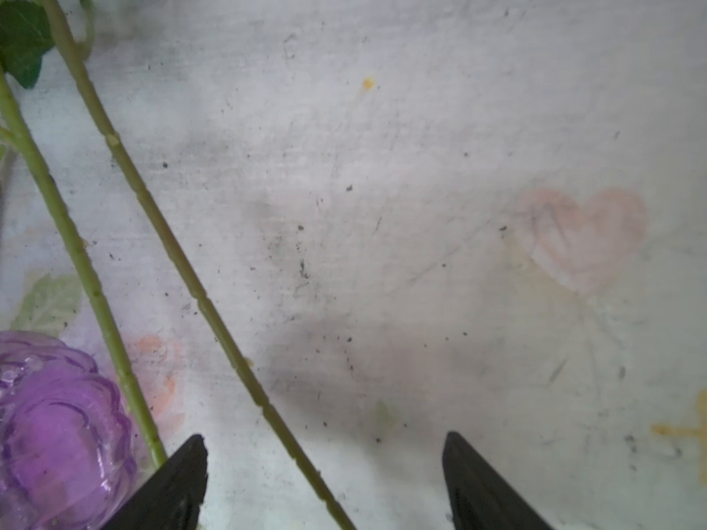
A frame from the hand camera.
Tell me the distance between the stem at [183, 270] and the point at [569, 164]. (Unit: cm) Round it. 15 cm
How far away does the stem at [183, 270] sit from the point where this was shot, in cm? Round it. 12 cm
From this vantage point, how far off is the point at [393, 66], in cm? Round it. 12 cm
